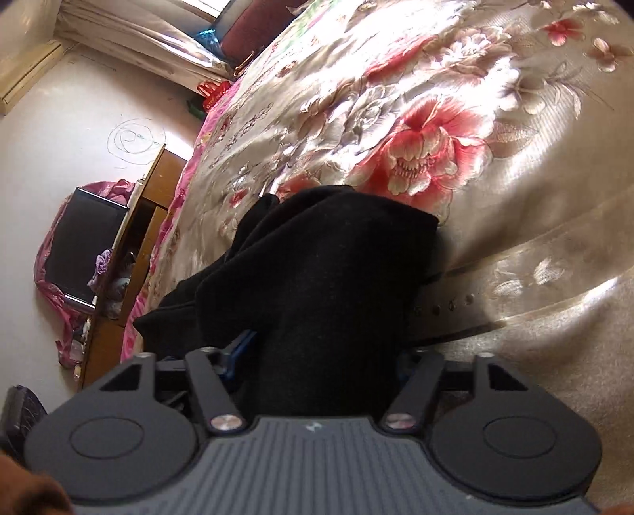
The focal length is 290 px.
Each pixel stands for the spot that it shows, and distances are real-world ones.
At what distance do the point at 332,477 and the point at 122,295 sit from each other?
4.825 ft

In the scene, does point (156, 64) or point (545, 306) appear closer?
point (545, 306)

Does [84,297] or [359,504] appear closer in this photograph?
[359,504]

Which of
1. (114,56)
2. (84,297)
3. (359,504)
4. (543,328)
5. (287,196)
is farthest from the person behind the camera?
(114,56)

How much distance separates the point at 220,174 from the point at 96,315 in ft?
3.619

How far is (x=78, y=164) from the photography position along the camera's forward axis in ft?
4.905

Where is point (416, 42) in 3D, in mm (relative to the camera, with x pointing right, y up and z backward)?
(101, 213, -210)

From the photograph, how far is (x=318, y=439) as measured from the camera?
0.164ft

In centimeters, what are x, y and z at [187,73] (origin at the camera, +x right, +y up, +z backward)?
(-99.1, 154.0, -184.5)

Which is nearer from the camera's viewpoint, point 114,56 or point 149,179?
point 149,179

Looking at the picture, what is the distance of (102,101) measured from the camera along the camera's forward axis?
65.12 inches

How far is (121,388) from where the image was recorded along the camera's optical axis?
64 millimetres

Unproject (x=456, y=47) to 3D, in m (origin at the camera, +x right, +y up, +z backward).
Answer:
(0.116, 0.174, -0.166)

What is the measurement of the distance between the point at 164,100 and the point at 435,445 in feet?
9.272

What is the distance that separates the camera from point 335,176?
0.739 ft

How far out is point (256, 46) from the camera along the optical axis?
5.588ft

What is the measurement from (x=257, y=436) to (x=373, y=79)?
296mm

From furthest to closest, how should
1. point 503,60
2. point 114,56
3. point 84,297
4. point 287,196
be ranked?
1. point 114,56
2. point 84,297
3. point 287,196
4. point 503,60

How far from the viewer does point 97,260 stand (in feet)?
4.282

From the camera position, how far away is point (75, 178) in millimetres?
1473

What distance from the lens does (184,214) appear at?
0.582 meters

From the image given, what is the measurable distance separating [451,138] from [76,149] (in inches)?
91.98

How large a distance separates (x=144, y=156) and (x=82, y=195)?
62.5 cm
